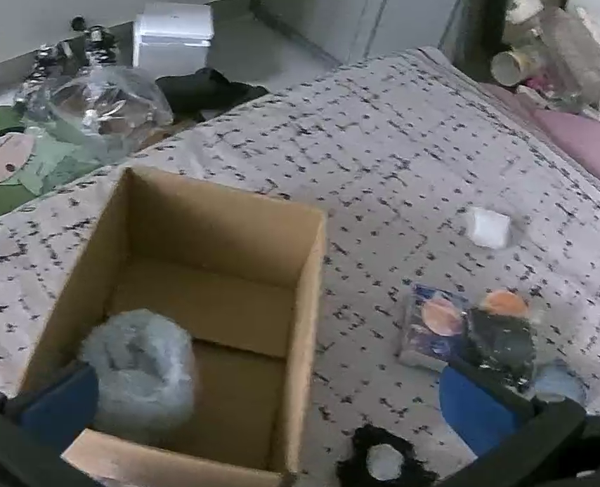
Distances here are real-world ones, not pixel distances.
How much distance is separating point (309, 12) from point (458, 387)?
1586 millimetres

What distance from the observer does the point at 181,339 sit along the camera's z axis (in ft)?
1.009

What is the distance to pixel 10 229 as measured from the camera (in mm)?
396

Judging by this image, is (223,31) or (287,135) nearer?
(287,135)

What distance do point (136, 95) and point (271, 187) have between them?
77.5cm

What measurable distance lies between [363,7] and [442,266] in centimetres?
112.3

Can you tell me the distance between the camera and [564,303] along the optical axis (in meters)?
0.485

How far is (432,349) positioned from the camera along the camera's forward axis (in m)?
0.397

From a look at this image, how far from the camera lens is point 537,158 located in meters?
0.623

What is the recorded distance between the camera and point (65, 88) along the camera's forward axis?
1.045 meters

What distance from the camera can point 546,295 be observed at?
488 millimetres

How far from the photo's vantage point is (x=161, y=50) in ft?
4.075

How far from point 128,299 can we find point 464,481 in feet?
1.164

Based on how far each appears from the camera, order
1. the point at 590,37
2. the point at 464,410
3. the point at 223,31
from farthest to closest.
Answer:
the point at 223,31
the point at 590,37
the point at 464,410

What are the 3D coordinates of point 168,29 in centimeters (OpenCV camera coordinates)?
(-33.7, -55.9, 125.0)

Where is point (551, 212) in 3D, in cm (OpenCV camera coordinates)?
(29.8, -3.6, 56.7)

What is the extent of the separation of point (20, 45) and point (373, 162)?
3.612 feet

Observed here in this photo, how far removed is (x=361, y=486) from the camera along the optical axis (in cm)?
31.7

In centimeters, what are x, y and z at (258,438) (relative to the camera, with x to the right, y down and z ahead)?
(-2.7, 13.3, 34.0)

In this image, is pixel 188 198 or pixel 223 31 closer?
pixel 188 198

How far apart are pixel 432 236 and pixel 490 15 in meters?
0.496

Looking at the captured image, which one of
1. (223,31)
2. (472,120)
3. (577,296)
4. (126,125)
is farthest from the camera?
(223,31)
